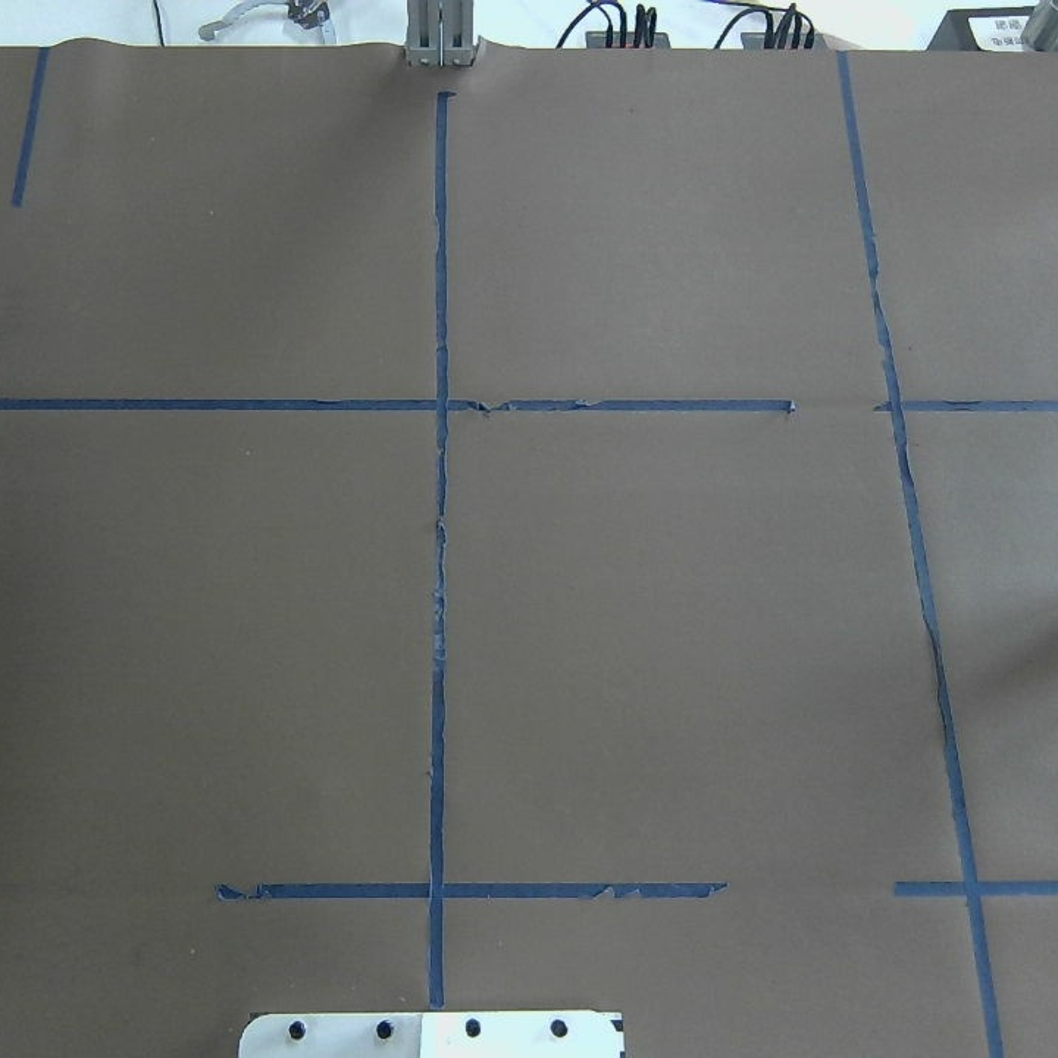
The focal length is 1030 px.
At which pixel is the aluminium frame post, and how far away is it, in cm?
(440, 31), 98.6 cm
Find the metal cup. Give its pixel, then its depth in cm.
(1048, 27), 107.7 cm
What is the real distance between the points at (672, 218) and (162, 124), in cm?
50.3
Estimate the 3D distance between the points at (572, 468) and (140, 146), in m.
0.528
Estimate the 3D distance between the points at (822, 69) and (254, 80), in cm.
57.0
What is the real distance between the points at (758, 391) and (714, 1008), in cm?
50.0
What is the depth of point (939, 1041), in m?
0.725
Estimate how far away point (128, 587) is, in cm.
83.9
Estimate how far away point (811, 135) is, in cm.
100.7
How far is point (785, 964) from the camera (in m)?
0.742
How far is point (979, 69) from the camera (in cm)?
103.6
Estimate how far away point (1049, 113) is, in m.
1.022
